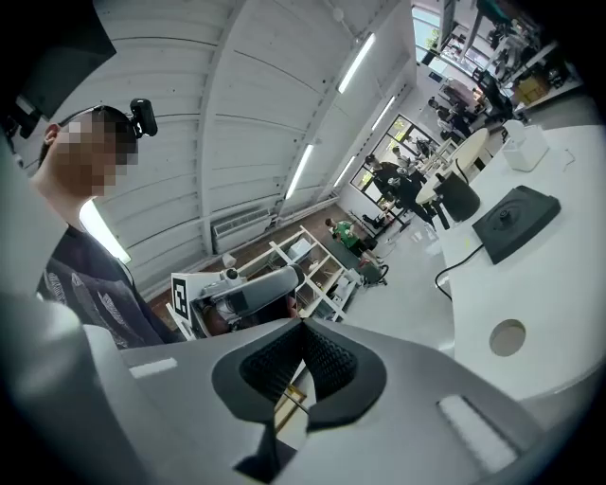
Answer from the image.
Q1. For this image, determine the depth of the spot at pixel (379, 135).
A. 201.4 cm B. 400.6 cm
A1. B.

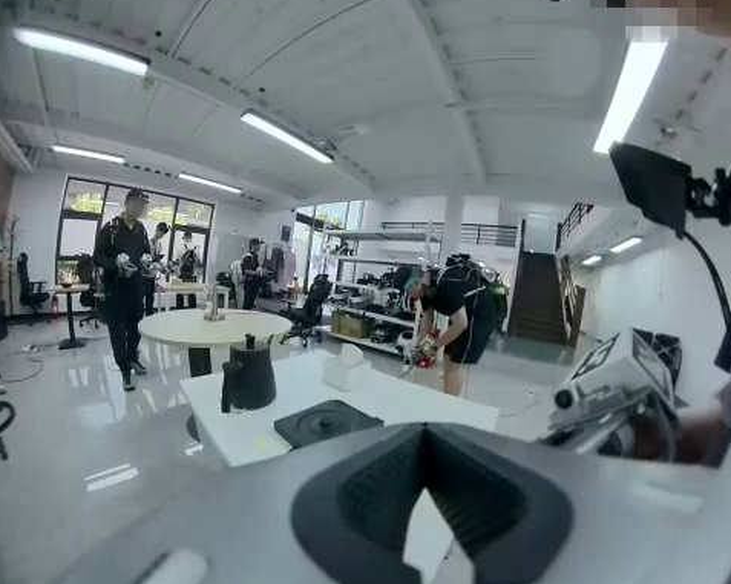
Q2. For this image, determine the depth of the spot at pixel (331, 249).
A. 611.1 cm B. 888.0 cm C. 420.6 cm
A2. C.

